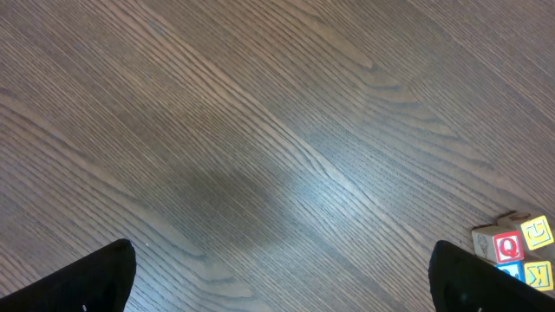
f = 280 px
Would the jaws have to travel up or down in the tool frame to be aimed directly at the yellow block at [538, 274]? In the gripper's own frame, the vertical direction toward the yellow block at [538, 274] is down.
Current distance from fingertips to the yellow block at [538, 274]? The distance separating the yellow block at [538, 274] from the fingertips is 13.8 inches.
